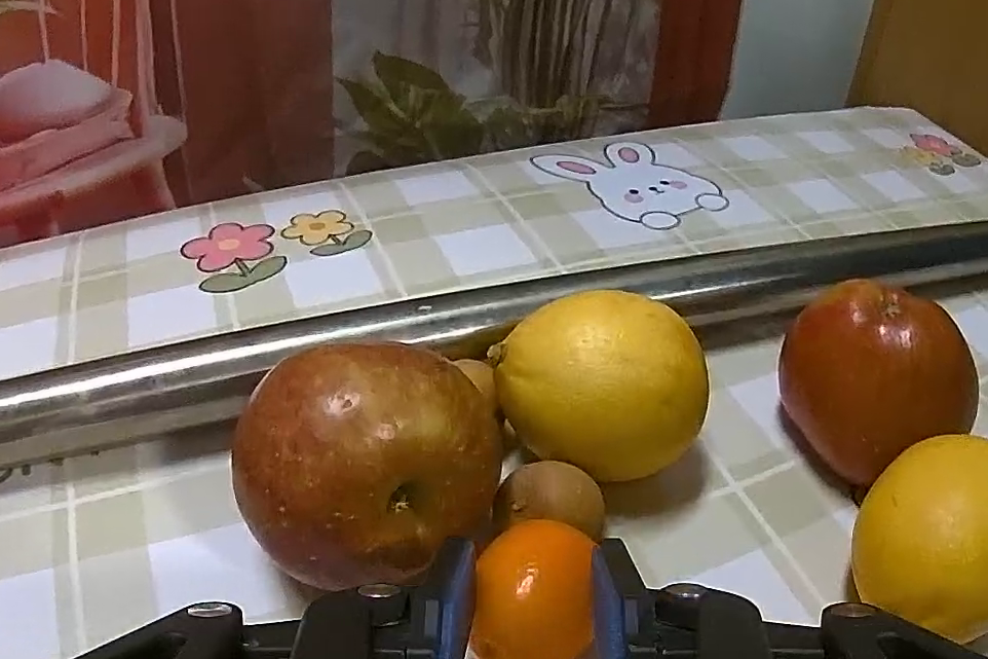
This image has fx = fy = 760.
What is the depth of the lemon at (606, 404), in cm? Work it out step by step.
True span ≈ 5.6 cm
Edges: (582, 293), (624, 481)
Span in the image = √((624 − 582)² + (481 − 293)²) = 193 px
Distance from the camera = focal length × true span / span in the image = 760 × 5.6 / 193 = 22.1 cm
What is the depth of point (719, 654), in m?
0.084
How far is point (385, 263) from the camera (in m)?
0.327
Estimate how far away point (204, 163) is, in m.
0.593
